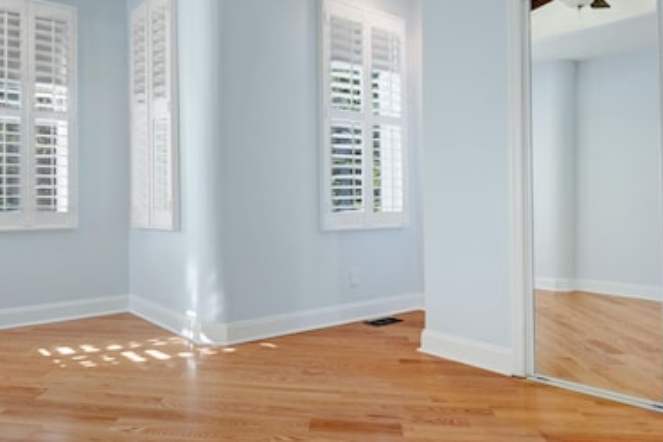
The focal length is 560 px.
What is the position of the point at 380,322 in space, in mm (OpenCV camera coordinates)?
(352, 777, 4379)

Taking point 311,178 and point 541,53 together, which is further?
point 311,178

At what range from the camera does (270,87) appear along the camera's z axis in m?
3.87

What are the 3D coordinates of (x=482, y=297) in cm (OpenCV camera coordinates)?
(84, 43, 330)

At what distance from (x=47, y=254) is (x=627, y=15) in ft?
13.3

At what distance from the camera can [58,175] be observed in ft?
13.7

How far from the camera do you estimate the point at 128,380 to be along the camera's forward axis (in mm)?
2918

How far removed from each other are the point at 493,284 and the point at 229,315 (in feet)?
5.44

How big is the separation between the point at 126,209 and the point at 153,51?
1352mm

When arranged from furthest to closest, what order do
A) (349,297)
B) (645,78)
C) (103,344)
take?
(349,297) > (103,344) > (645,78)

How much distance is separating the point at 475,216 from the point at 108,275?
117 inches

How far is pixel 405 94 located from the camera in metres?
4.76

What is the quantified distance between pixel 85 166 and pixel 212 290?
1642mm

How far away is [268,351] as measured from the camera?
11.6ft

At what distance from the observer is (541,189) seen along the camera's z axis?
10.2 ft

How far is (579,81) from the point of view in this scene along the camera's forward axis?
3006 mm

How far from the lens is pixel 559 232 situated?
3074 millimetres

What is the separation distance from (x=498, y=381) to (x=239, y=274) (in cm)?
170

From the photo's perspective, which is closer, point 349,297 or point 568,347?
point 568,347

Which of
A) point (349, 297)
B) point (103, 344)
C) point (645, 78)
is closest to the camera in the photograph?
point (645, 78)

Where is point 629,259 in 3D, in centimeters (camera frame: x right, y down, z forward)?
(142, 18, 287)

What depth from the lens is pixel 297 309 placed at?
405 centimetres
